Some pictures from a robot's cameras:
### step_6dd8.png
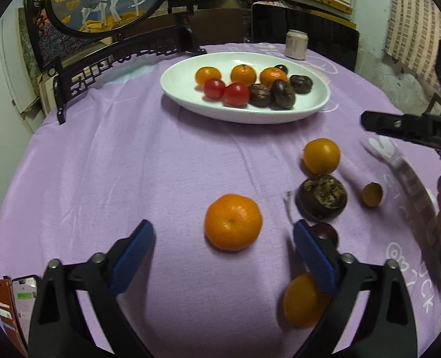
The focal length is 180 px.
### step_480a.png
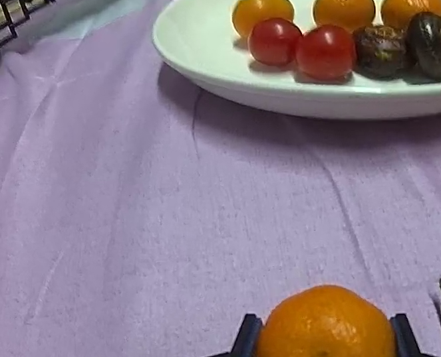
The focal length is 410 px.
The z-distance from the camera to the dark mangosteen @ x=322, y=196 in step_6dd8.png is 118 mm.
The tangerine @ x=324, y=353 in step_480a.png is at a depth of 92 mm.
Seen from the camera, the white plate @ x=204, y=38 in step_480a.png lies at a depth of 272 mm.
